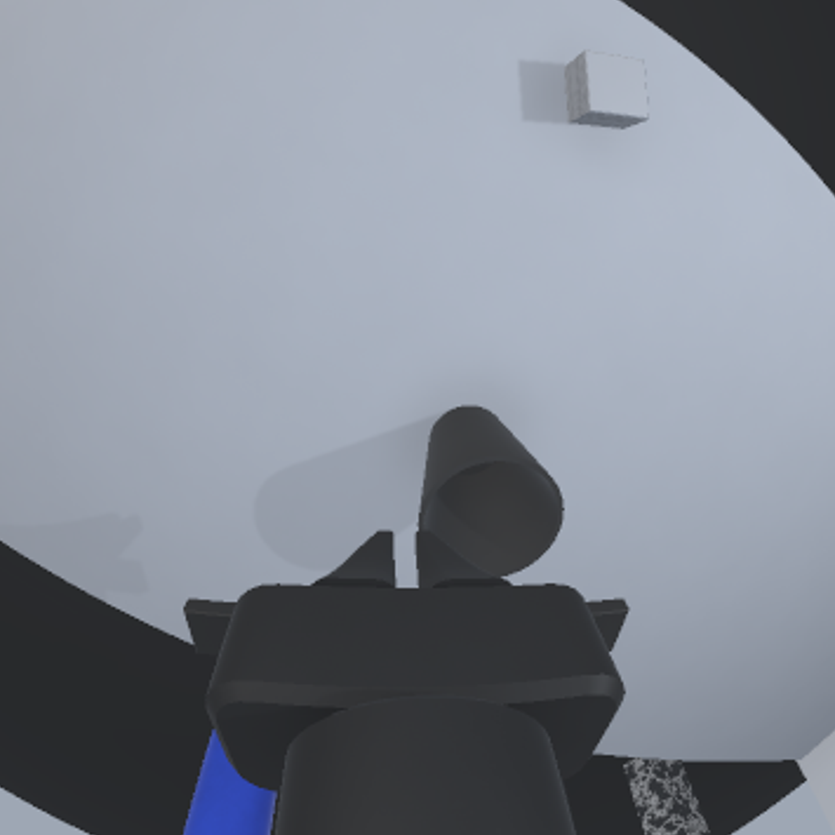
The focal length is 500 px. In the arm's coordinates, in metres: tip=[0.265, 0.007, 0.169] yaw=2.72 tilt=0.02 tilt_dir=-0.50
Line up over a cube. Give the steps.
Cube: pixel (605, 90)
Going straight down, the gripper lands at: (400, 398)
Gap right in the picture ≈ 0.106 m
Gap up in the picture ≈ 0.197 m
Picture right, in the arm's axes = (cos(yaw), sin(yaw)) = (cos(2.72), sin(2.72)) = (-0.912, 0.409)
Picture up, in the arm's axes = (-sin(yaw), cos(yaw)) = (-0.409, -0.912)
Move = gap right × picture right + gap up × picture up = 0.106 × (-0.912, 0.409) + 0.197 × (-0.409, -0.912) = (-0.177, -0.136) m
Goal = tip + move = (0.265, 0.007) + (-0.177, -0.136) = (0.088, -0.129) m
Distance to move = √((-0.177)² + (-0.136)²) = 0.223 m
Already lined up (within 0.02 m)? 0.223 ≥ 0.02, so no
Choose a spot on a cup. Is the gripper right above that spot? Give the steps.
Cup: pixel (488, 497)
Going straight down, the gripper lands at: (400, 398)
Gap right in the picture ≈ 0.057 m
Gap up in the picture ≈ -0.053 m
Picture right, in the arm's axes = (cos(yaw), sin(yaw)) = (cos(2.72), sin(2.72)) = (-0.912, 0.409)
Picture up, in the arm's axes = (-sin(yaw), cos(yaw)) = (-0.409, -0.912)
Move = gap right × picture right + gap up × picture up = 0.057 × (-0.912, 0.409) + (-0.053) × (-0.409, -0.912) = (-0.030, 0.072) m
Goal = tip + move = (0.265, 0.007) + (-0.030, 0.072) = (0.235, 0.079) m
Distance to move = √((-0.030)² + 0.072²) = 0.078 m
Lined up (within 0.02 m)? 0.078 ≥ 0.02, so no
